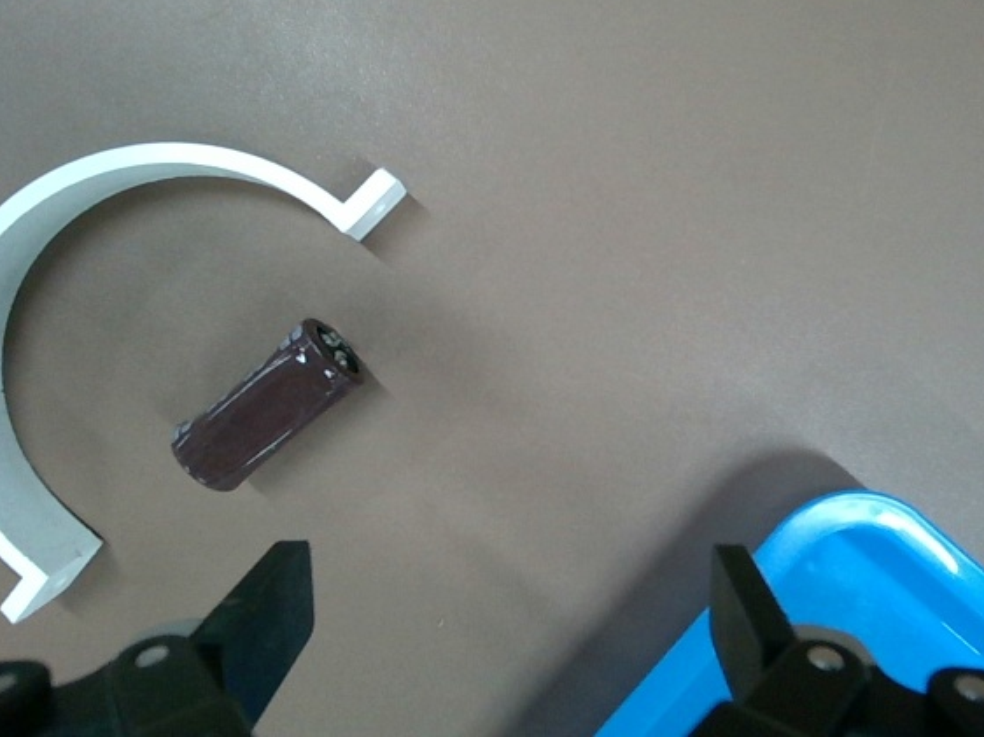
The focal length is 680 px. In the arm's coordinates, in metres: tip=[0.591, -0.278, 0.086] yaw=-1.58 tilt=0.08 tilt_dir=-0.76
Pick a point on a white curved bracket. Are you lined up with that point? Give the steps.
White curved bracket: pixel (35, 534)
Going straight down, the gripper lands at: (514, 480)
Error right in the image ≈ -0.171 m
Error up in the image ≈ -0.012 m
Image right, in the arm's axes = (cos(yaw), sin(yaw)) = (cos(-1.58), sin(-1.58)) = (-0.009, -1.000)
Image up, in the arm's axes = (-sin(yaw), cos(yaw)) = (1.000, -0.009)
Move = error right × image right + error up × image up = -0.171 × (-0.009, -1.000) + (-0.012) × (1.000, -0.009) = (-0.010, 0.171) m
Target = tip + move = (0.591, -0.278) + (-0.010, 0.171) = (0.581, -0.107) m
Distance to move = √((-0.010)² + 0.171²) = 0.171 m
Lined up (within 0.02 m)? 0.171 ≥ 0.02, so no
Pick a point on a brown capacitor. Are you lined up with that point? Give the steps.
Brown capacitor: pixel (312, 370)
Going straight down, the gripper lands at: (514, 480)
Error right in the image ≈ -0.065 m
Error up in the image ≈ 0.046 m
Image right, in the arm's axes = (cos(yaw), sin(yaw)) = (cos(-1.58), sin(-1.58)) = (-0.009, -1.000)
Image up, in the arm's axes = (-sin(yaw), cos(yaw)) = (1.000, -0.009)
Move = error right × image right + error up × image up = -0.065 × (-0.009, -1.000) + 0.046 × (1.000, -0.009) = (0.047, 0.065) m
Target = tip + move = (0.591, -0.278) + (0.047, 0.065) = (0.638, -0.213) m
Distance to move = √(0.047² + 0.065²) = 0.080 m
Lined up (within 0.02 m)? 0.080 ≥ 0.02, so no
